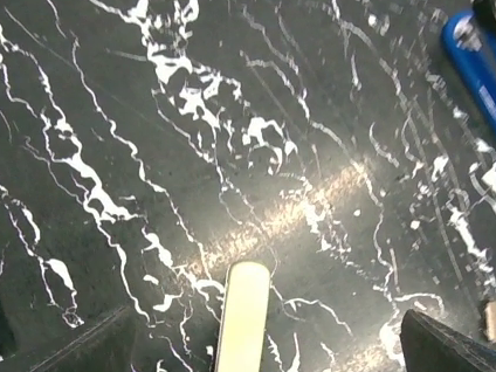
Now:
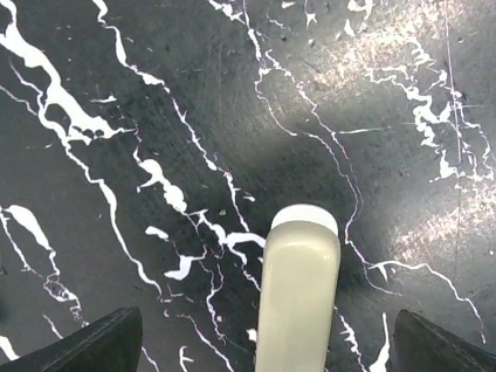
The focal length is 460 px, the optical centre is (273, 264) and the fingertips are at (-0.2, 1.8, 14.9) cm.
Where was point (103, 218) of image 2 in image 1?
[115, 269]
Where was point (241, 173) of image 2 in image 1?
[208, 244]
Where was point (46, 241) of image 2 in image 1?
[71, 284]
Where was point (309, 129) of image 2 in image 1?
[249, 220]
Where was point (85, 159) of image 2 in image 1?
[110, 232]
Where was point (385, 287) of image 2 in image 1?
[294, 315]
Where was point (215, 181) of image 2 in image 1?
[192, 248]
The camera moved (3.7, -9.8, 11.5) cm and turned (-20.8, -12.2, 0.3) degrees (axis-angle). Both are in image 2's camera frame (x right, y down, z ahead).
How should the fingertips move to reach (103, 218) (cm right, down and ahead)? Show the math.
Match in image 1: (115, 269)
Lens distortion: small
Without the rotation = (115, 269) rotated by (20.8, 12.2, -0.3) degrees = (213, 99)
Shift in y = 99 − 218 = -119 px
Pixels from centre = 99 − 264 = -165 px
Depth = (focal length × move down − pixels from centre × move ahead) ÷ shift = (460 × (-9.8) − (-165) × 11.5) ÷ (-119) = (-4508 − (-1897.5)) ÷ (-119) = -2610.5 ÷ (-119) = 21.9 cm
Right of the camera = (x − centre x) × depth ÷ focal length = (103 − 273) × 21.9 ÷ 460 = -8.1 cm
Down from the camera = (y − centre y) × depth ÷ focal length = (218 − 264) × 21.9 ÷ 460 = -2.2 cm
Offset = (right, down, depth) − fingertips = (-8.1, -2.2, 21.9) − (-0.2, 1.8, 14.9) = (-7.9, -4.0, 7.0) cm
Between the fingers? no
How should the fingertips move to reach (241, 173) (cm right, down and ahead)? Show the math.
Match in image 1: (208, 244)
Lens distortion: small
Without the rotation = (208, 244) rotated by (20.8, 12.2, -0.3) degrees = (306, 66)
Shift in y = 66 − 173 = -107 px
Pixels from centre = 66 − 264 = -198 px
Depth = (focal length × move down − pixels from centre × move ahead) ÷ shift = (460 × (-9.8) − (-198) × 11.5) ÷ (-107) = (-4508 − (-2277)) ÷ (-107) = -2231 ÷ (-107) = 20.9 cm
Right of the camera = (x − centre x) × depth ÷ focal length = (241 − 273) × 20.9 ÷ 460 = -1.5 cm
Down from the camera = (y − centre y) × depth ÷ focal length = (173 − 264) × 20.9 ÷ 460 = -4.1 cm
Offset = (right, down, depth) − fingertips = (-1.5, -4.1, 20.9) − (-0.2, 1.8, 14.9) = (-1.3, -5.9, 6.0) cm
Between the fingers? no
